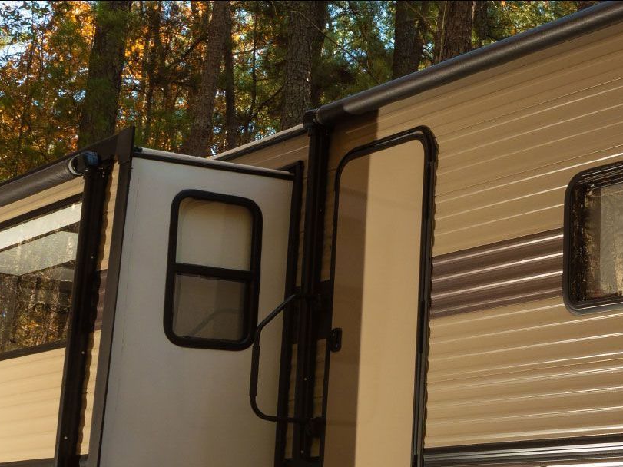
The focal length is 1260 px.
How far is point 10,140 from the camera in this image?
16871mm

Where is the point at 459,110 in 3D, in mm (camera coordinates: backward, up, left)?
(-4775, 466, -564)

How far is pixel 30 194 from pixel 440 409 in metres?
2.84

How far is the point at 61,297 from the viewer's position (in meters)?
5.98

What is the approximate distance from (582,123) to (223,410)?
2.19 m

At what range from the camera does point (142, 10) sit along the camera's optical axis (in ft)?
65.2

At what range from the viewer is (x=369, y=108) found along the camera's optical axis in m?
5.28

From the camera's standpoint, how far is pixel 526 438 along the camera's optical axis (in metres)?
4.13

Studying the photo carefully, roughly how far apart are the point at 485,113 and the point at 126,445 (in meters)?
2.08

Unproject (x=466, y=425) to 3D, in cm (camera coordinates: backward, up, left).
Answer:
(-441, -68, -55)

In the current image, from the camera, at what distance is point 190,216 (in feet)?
18.6

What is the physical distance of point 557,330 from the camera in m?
4.10

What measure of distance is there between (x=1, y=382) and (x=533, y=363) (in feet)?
10.4

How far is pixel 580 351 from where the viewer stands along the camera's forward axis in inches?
157

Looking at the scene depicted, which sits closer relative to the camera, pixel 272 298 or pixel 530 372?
pixel 530 372

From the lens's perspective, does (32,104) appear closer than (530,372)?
No

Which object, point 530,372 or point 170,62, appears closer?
point 530,372

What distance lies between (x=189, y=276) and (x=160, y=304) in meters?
0.18

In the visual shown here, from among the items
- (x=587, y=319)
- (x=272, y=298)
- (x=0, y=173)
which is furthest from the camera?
(x=0, y=173)

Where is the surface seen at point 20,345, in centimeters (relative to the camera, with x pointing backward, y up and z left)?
(-629, -55, 143)

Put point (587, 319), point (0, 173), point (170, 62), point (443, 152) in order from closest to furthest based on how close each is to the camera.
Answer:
point (587, 319) < point (443, 152) < point (0, 173) < point (170, 62)

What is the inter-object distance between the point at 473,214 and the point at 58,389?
7.27ft

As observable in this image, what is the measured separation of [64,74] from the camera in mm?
17341
